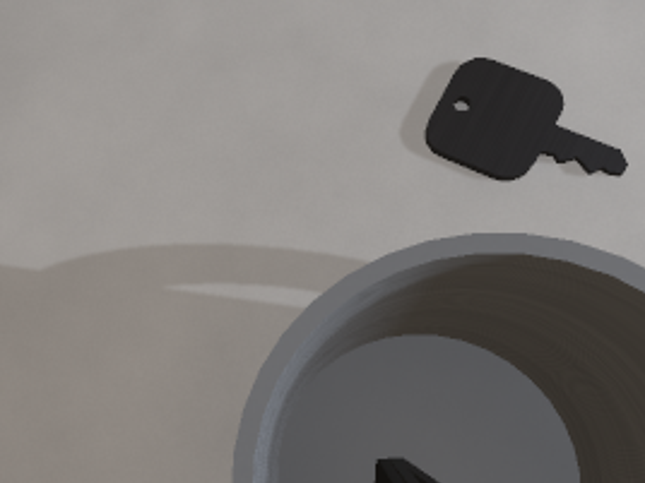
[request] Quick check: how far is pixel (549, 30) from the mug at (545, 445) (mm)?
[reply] Best guess: 105 mm.
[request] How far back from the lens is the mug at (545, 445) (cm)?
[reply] Estimated at 17.7 cm.
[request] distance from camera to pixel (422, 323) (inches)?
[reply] That's 6.6 in.
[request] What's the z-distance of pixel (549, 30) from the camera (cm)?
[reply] About 21.0 cm from the camera.
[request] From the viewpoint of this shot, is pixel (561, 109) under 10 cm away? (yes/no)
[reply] No.
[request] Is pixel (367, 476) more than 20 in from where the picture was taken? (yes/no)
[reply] No.
